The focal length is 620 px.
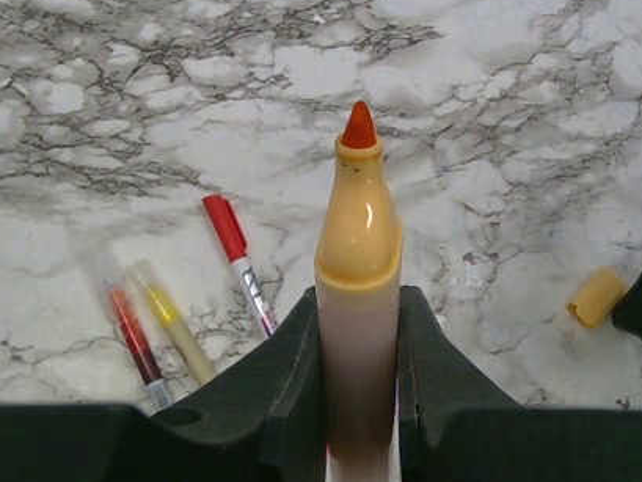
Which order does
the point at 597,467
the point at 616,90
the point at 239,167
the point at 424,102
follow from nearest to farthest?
the point at 597,467 < the point at 239,167 < the point at 424,102 < the point at 616,90

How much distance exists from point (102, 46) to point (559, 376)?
0.355 meters

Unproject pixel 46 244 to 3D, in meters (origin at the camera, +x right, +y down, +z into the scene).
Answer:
(-0.150, 0.001, 0.358)

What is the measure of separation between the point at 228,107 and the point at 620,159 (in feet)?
0.934

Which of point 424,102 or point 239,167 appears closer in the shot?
point 239,167

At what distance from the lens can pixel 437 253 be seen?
1.280ft

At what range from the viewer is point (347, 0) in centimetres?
43.9

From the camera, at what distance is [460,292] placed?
38.4cm

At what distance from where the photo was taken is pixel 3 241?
355 millimetres

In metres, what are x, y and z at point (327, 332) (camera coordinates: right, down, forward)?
(0.001, 0.016, 0.109)

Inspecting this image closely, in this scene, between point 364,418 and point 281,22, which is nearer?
point 364,418

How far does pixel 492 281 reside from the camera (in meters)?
0.389

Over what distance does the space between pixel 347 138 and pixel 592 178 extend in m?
0.386

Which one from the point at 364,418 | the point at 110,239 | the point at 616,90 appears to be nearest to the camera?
the point at 364,418

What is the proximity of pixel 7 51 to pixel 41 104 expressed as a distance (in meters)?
0.041

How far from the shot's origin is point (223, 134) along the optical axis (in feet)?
1.289

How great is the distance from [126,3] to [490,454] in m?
0.435

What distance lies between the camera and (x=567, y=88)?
44.7 centimetres

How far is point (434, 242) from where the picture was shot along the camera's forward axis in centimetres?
39.2

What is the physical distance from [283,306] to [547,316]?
170 mm

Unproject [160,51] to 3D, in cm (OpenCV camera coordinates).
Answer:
(-10.2, -12.2, 40.4)

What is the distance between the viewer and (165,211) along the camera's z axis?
0.373 m

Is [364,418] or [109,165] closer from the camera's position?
[364,418]
